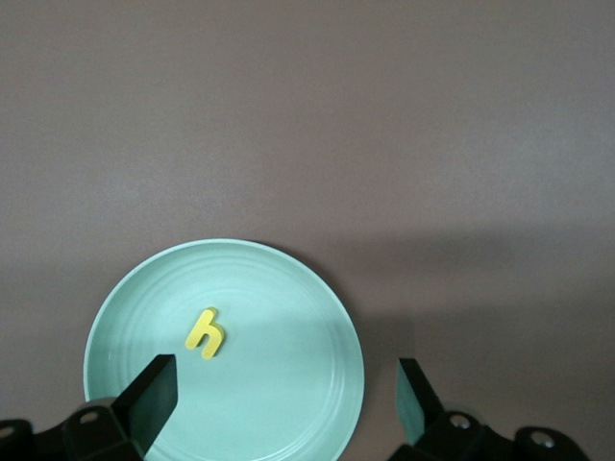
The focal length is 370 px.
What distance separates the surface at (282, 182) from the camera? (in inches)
11.3in
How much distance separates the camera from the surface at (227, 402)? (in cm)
28.7cm
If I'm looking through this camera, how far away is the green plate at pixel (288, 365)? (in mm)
285mm
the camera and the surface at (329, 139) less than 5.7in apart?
no
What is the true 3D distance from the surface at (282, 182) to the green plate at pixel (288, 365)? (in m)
0.140m
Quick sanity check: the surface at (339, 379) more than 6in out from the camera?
yes
